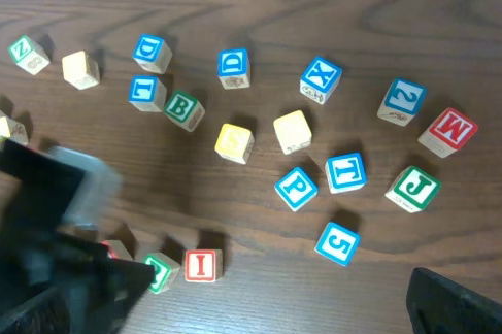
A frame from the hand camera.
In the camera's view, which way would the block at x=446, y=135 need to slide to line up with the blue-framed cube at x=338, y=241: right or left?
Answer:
Left
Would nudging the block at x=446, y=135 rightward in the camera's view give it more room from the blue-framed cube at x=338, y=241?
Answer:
Yes
